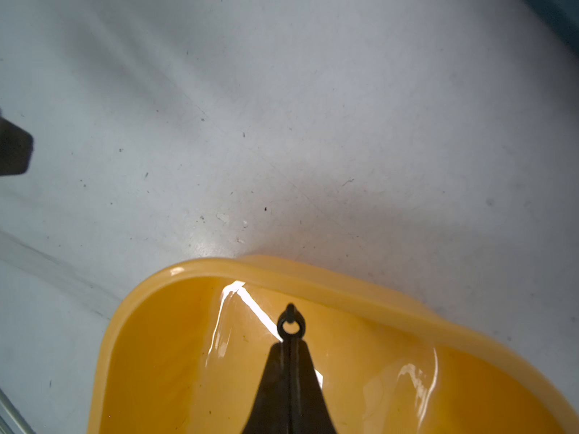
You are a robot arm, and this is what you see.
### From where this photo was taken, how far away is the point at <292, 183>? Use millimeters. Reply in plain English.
The camera sees the point at <292, 183> at a depth of 138 millimetres.

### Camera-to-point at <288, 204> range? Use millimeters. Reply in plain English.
In this image, the depth of the point at <288, 204> is roughly 139 millimetres.

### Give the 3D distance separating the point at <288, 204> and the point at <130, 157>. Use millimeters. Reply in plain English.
A string stretched from the point at <288, 204> to the point at <130, 157> would measure 106 millimetres.

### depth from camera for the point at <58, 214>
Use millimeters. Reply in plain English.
The point at <58, 214> appears at a camera distance of 169 millimetres.

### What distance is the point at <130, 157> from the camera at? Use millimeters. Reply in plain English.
The camera sees the point at <130, 157> at a depth of 155 millimetres.

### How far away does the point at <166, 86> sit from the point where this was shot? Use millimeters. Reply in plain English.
From the viewpoint of this photo, the point at <166, 86> is 147 millimetres away.

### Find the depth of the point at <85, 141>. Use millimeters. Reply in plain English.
The distance from the camera to the point at <85, 141> is 160 millimetres.

